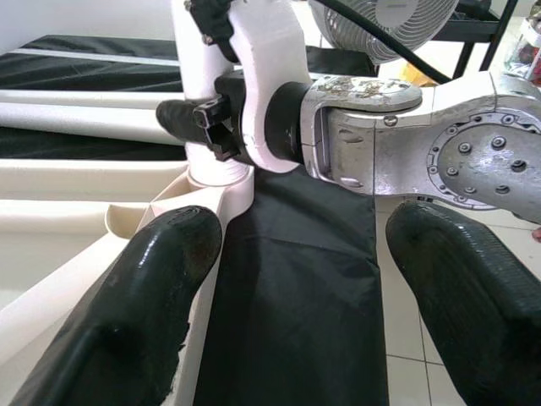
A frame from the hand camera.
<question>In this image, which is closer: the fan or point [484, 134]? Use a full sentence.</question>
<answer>Between the fan and point [484, 134], the one closer to the camera is point [484, 134].</answer>
